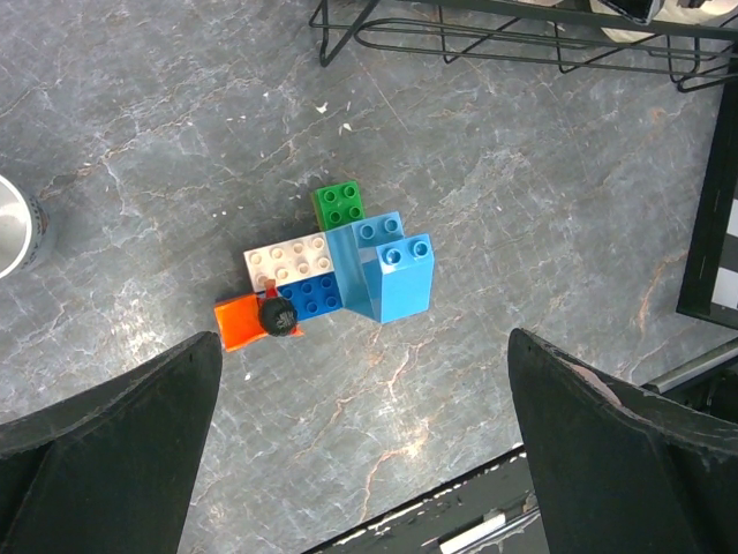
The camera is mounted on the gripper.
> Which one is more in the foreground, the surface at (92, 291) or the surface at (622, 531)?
surface at (622, 531)
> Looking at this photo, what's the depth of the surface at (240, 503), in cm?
40.4
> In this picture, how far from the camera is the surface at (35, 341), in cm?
35.7
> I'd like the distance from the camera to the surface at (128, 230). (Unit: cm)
37.2
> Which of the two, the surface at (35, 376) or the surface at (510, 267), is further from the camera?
surface at (510, 267)
